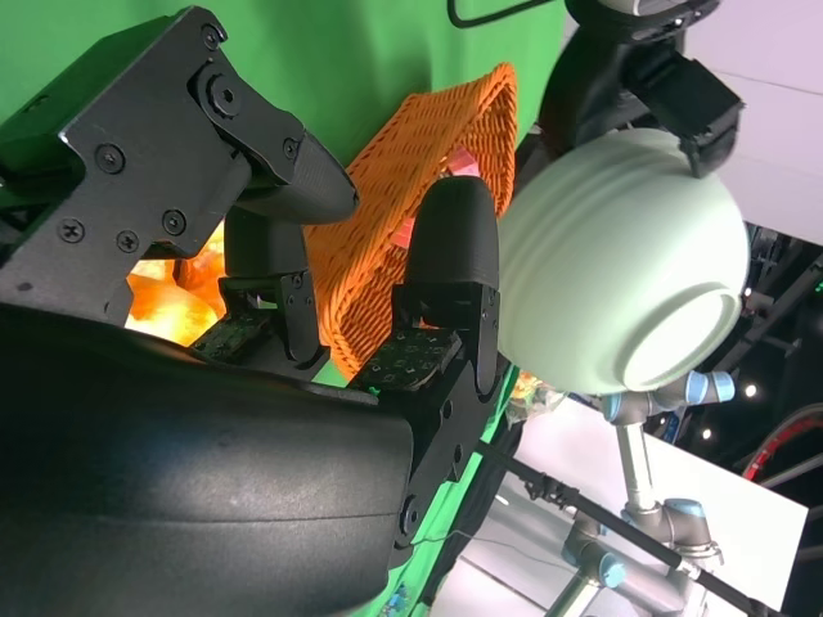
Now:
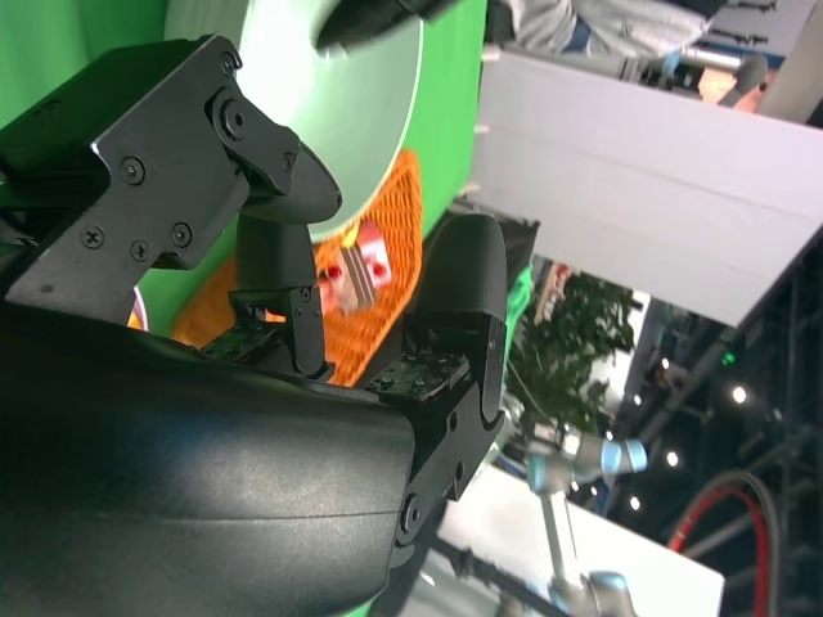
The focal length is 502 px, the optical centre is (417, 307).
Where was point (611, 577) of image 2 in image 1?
[687, 505]
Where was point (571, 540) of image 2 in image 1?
[647, 468]
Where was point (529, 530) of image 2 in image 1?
[601, 457]
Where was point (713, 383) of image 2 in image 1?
[802, 313]
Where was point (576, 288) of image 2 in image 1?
hidden
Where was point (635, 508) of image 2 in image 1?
[707, 438]
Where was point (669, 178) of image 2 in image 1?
[770, 83]
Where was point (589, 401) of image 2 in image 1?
hidden
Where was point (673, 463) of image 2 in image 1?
[750, 394]
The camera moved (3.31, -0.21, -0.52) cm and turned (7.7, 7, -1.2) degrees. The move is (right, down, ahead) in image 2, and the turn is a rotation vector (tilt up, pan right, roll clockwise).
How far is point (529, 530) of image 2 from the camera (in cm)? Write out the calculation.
Match in image 1: (601, 457)
Lens distortion: small
Corrected for the turn = (601, 457) rotated by (-7.7, -7, 1.2) degrees = (538, 530)
Shift in x = 538 - 529 = 9 px, too small to triangulate
Estimated depth ≈ 180.9 cm
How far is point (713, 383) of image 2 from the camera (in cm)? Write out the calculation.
Match in image 1: (802, 313)
Lens distortion: small
Corrected for the turn = (802, 313) rotated by (-7.7, -7, 1.2) degrees = (715, 385)
Shift in x = 715 - 713 = 2 px, too small to triangulate
Estimated depth ≈ 506.5 cm
